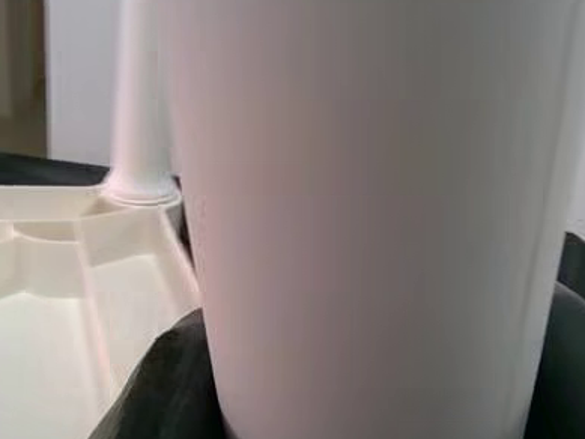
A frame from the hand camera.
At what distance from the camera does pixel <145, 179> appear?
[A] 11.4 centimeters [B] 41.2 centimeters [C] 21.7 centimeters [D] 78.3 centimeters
B
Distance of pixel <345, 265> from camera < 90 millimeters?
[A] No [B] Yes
B
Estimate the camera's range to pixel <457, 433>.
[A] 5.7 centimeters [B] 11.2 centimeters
A
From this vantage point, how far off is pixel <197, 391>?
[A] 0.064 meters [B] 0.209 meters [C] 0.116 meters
A
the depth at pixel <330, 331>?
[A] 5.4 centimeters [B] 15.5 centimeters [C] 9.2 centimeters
A
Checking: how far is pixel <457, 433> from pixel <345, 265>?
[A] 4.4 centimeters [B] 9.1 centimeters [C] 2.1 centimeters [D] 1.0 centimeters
C
